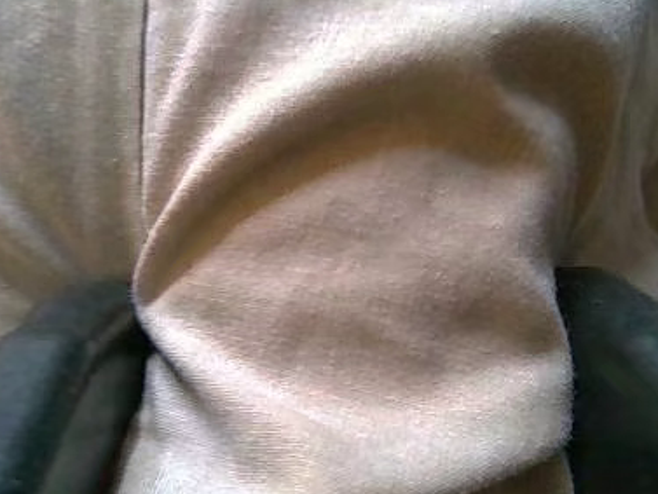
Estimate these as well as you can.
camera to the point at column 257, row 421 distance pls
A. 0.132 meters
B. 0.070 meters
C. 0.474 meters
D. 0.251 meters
B.
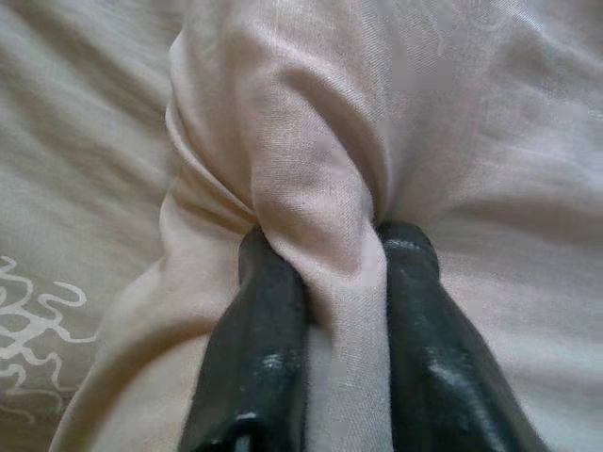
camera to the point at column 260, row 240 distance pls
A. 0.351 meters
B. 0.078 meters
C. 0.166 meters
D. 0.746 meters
B.
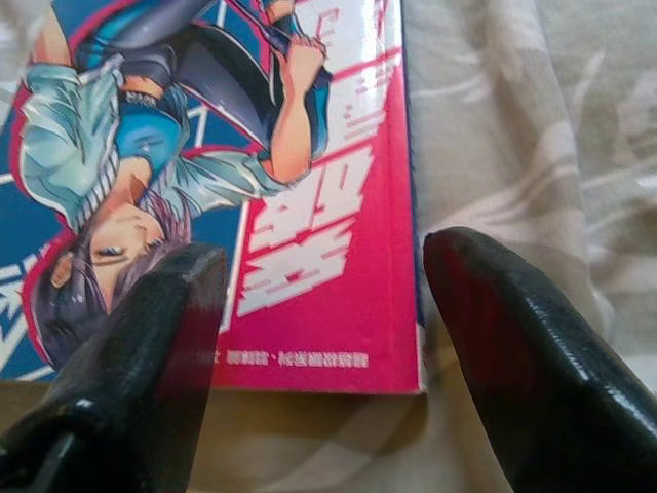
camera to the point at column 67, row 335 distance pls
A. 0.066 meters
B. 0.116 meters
B.
